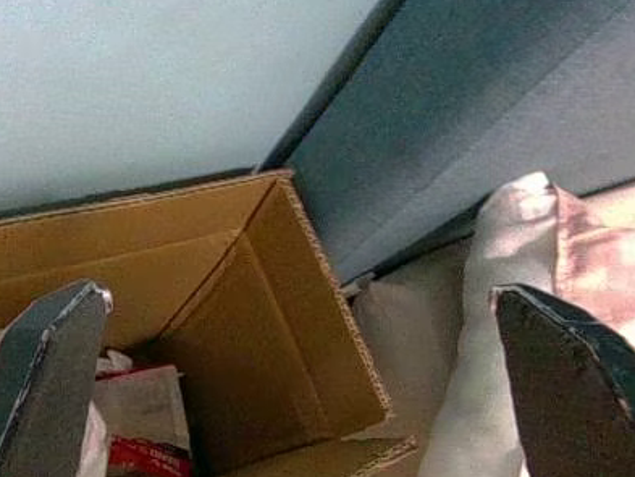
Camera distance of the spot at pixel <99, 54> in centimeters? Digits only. 30.6
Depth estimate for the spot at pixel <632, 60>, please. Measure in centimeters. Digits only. 33.8
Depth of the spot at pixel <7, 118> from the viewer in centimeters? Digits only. 31.8
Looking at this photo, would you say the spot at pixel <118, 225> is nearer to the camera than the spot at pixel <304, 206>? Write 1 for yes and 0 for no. 1
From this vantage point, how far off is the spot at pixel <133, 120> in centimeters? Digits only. 37.2
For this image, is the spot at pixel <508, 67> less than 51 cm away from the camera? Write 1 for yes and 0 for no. 1
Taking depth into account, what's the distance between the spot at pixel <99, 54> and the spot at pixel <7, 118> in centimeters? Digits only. 6.1
